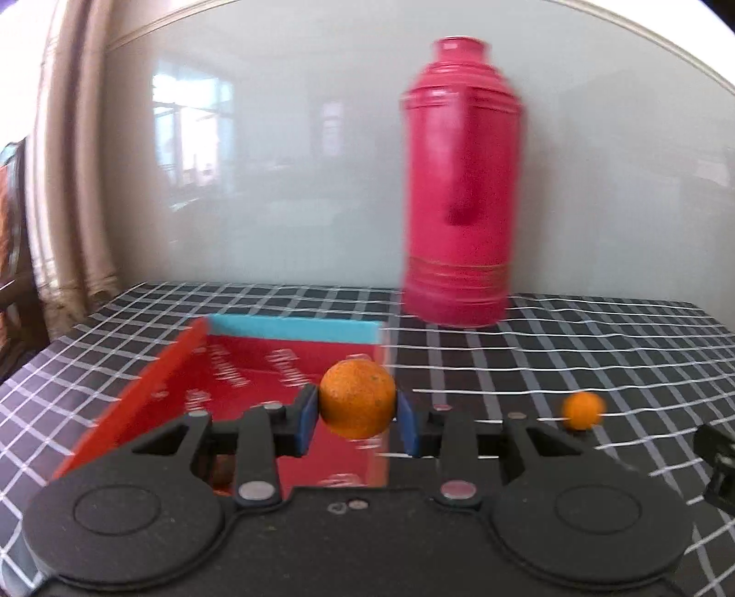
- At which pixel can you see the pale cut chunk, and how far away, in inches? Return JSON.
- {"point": null, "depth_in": null}
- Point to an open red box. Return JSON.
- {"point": [215, 367]}
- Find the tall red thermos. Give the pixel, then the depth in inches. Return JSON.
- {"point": [459, 183], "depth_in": 13}
